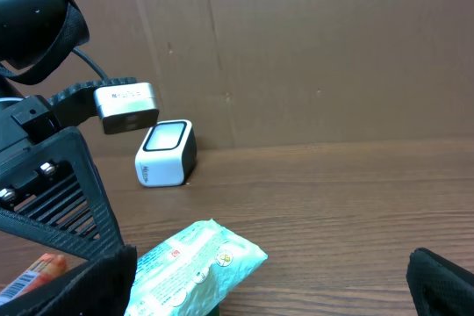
To grab the barcode, do I steer left or right?
Left
remaining gripper advance to the barcode?
116mm
Which vertical way does the arm shift, in its camera's picture, to aim straight at the barcode?
Down
